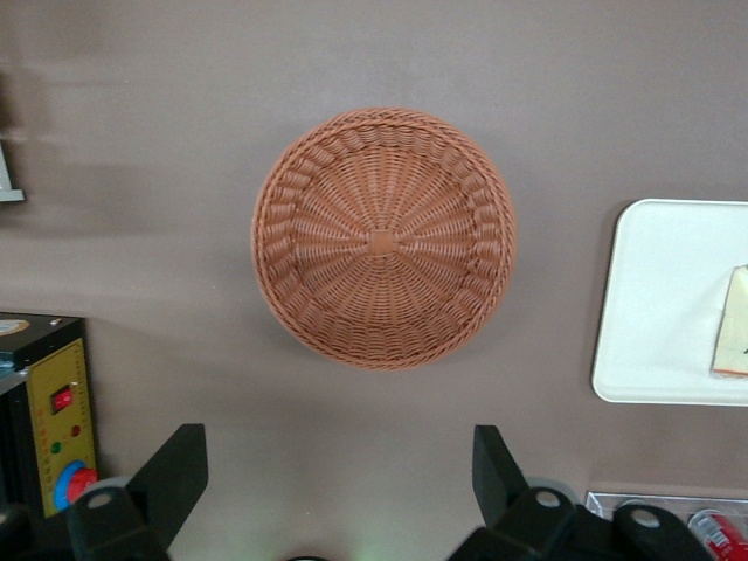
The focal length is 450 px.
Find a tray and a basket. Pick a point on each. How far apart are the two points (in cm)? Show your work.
Tray: at (655, 317), depth ≈ 57.5 cm
Basket: at (383, 236), depth ≈ 53.9 cm
Gap in the image plane ≈ 36.0 cm
Depth gap = 57.5 - 53.9 = 3.6 cm
Straight-line distance = sqrt(gap in the image plane^2 + depth gap^2) = sqrt(36.0^2 + 3.6^2) = 36.2 cm
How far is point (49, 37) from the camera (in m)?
0.51
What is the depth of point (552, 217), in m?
0.55
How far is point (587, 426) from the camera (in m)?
0.62
